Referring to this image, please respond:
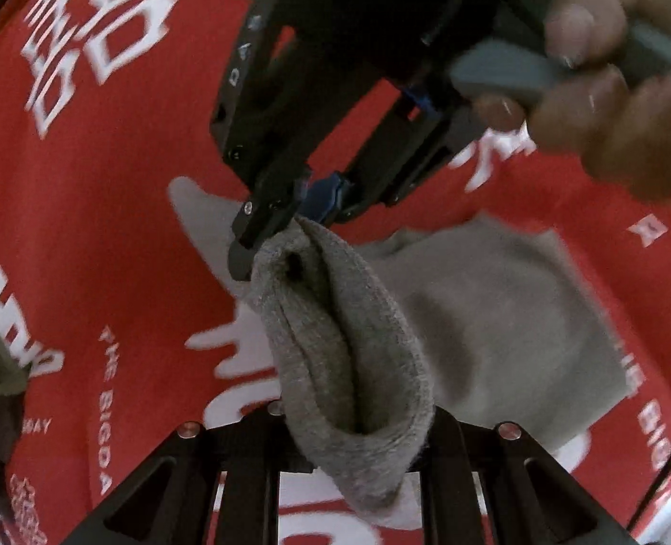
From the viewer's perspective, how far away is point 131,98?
180 mm

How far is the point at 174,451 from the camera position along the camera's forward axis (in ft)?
0.189

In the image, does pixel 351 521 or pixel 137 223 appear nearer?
pixel 351 521

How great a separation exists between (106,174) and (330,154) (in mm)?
225

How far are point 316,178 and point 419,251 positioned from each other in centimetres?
14.8

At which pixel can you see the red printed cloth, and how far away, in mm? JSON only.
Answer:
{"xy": [109, 189], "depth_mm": 219}

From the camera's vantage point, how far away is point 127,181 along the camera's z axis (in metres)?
0.221

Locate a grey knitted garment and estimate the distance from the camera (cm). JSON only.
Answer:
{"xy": [491, 313], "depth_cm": 24.6}

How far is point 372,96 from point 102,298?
1.272ft

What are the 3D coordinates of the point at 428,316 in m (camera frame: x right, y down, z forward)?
(0.086, 0.040, 0.260)

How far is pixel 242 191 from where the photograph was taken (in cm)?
26.3

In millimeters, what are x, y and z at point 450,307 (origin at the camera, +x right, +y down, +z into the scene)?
(108, 33, 260)

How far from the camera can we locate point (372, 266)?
332mm

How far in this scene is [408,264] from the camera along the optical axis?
1.065ft

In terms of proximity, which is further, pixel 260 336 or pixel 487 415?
pixel 260 336

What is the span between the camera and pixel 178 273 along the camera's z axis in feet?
0.970

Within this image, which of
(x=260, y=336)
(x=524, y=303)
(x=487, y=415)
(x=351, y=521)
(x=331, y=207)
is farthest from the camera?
(x=260, y=336)

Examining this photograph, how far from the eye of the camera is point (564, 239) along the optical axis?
33.7 cm

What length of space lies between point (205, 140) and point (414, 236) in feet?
0.821
